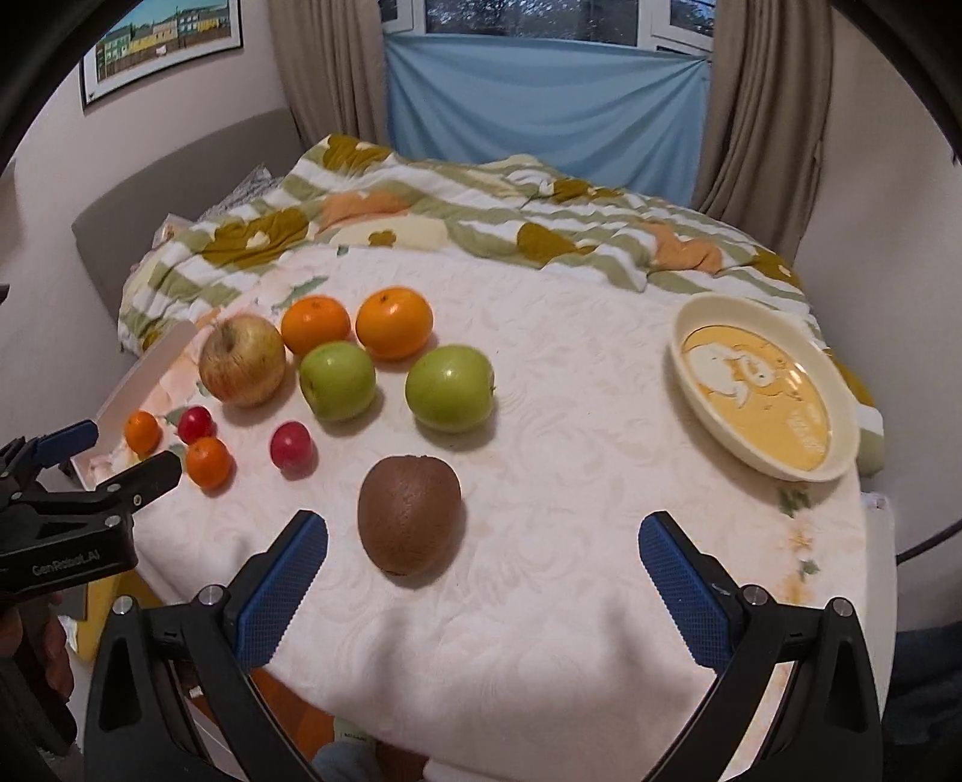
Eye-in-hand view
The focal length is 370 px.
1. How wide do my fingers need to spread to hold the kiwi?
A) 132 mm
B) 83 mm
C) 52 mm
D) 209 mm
C
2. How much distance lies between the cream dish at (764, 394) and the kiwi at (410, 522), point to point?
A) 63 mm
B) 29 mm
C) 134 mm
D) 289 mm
D
